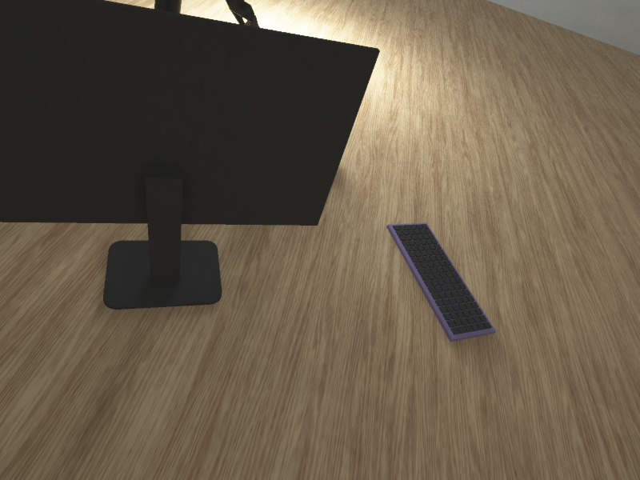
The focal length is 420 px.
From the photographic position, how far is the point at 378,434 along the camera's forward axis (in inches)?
29.49

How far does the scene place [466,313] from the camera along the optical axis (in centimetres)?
98.2

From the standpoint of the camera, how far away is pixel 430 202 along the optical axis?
50.67 inches

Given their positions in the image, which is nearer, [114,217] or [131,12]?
[131,12]

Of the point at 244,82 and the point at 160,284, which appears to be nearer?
the point at 244,82

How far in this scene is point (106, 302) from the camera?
0.776 metres

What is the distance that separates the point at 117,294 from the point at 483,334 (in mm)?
792

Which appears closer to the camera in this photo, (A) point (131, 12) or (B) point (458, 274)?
(A) point (131, 12)

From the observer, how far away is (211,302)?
0.836 m

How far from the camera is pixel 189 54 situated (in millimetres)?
545

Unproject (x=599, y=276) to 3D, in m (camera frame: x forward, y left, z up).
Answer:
(1.249, -0.841, -0.109)

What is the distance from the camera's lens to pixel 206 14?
1827 mm

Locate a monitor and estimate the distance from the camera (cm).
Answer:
(166, 126), 61.5 cm

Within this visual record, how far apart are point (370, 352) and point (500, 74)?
2035mm

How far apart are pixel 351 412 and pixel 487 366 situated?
1.138 feet

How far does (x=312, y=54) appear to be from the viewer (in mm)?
585

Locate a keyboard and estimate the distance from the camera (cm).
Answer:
[441,282], 103.1 cm

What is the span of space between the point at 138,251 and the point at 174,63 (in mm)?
453

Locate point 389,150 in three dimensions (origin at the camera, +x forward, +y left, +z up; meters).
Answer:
(1.436, -0.239, 0.311)
